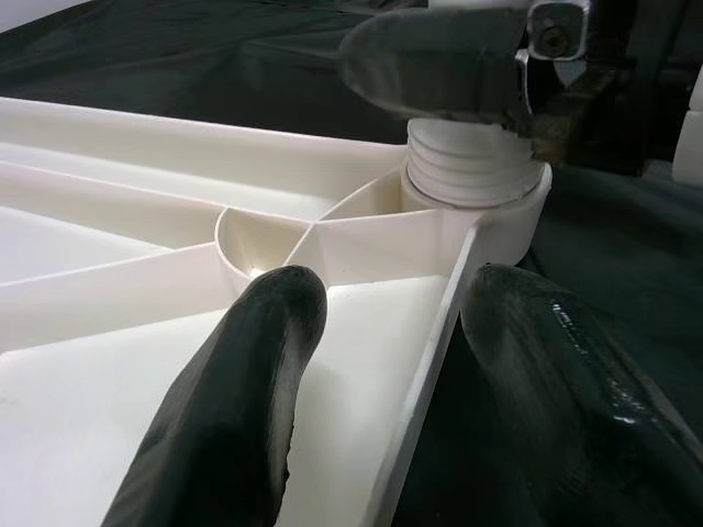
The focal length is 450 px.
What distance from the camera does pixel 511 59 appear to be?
9.5 centimetres

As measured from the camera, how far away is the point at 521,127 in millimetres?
104

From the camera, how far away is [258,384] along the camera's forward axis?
0.062 metres

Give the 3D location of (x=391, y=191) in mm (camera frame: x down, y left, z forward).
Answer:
(-28, -14, 170)

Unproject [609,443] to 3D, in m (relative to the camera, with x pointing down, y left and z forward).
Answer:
(0.022, -0.032, 0.056)

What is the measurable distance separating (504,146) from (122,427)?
5.72 inches

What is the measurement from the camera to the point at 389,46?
109 mm

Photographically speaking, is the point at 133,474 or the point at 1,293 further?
the point at 1,293

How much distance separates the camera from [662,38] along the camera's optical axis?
91 millimetres

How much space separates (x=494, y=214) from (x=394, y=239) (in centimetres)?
3.4

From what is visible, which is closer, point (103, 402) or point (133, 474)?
point (133, 474)

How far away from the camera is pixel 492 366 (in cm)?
8.5

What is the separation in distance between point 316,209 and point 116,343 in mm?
97

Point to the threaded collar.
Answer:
(467, 165)

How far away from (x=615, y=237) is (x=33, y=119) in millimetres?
295

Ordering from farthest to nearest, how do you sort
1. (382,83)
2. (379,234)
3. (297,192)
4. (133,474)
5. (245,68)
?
(245,68) > (297,192) > (379,234) > (382,83) > (133,474)

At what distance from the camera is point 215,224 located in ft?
0.583

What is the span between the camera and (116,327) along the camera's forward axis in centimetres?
17.0
